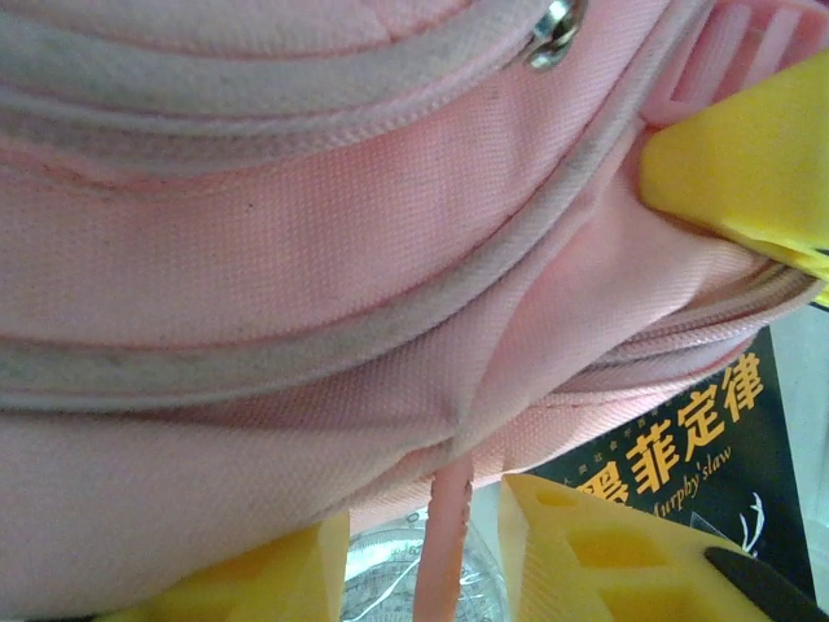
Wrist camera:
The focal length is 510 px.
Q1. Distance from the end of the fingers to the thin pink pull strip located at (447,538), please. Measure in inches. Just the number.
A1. 0.4

